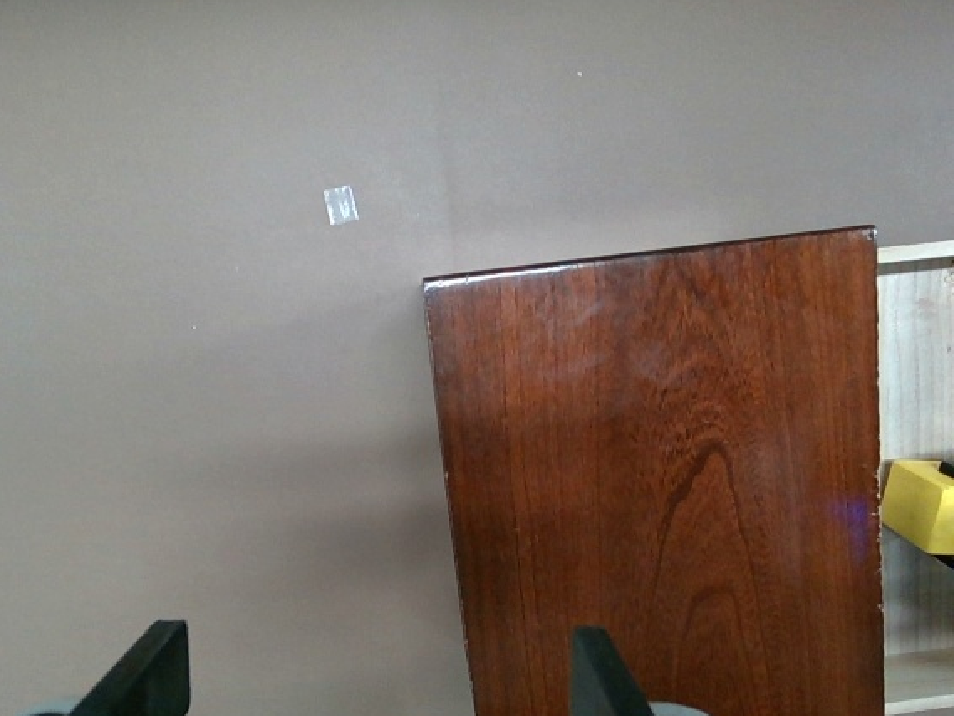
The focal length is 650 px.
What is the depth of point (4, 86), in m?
0.532
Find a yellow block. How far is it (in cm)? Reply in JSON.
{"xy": [917, 497], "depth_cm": 45.8}
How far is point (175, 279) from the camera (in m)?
0.559
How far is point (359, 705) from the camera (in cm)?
62.1
